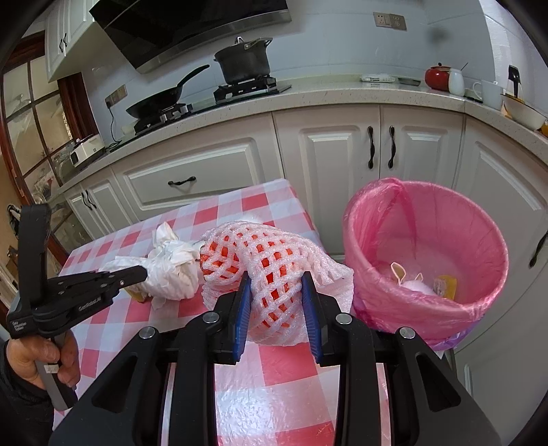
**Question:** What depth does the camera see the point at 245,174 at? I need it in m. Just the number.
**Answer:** 0.652

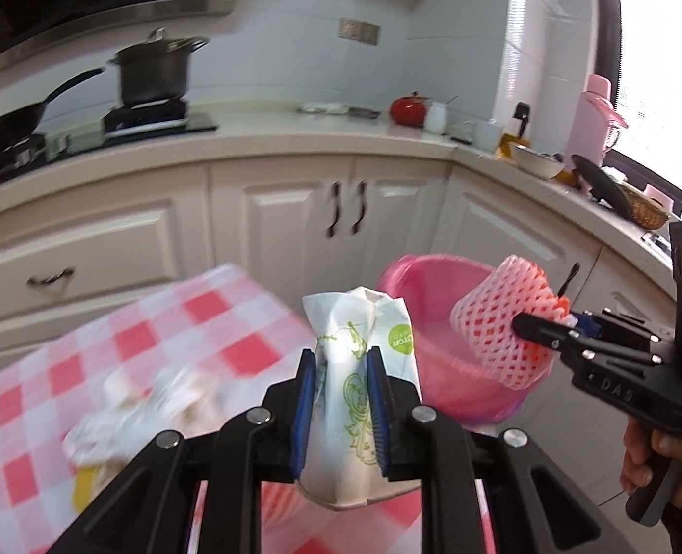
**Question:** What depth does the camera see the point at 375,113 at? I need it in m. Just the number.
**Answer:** 1.039

